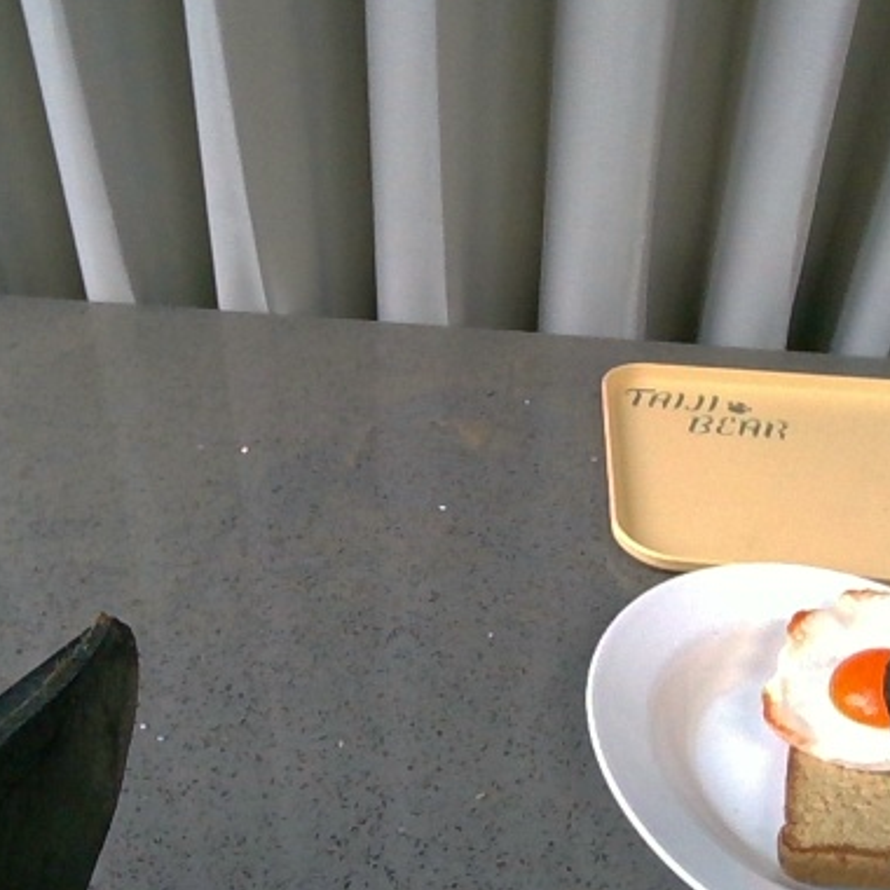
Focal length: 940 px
In the wrist-mounted camera's frame, is an up or a down shift needed to point at the plate at (680, 736)?
Down.
What is the forward (approach-axis) distance from the jaw tips to the plate at (680, 736) in centimetres? No need to be exact. Don't use digits.
Twenty centimetres.
Is the plate at (680, 736) right of the gripper or left of it?
Right.
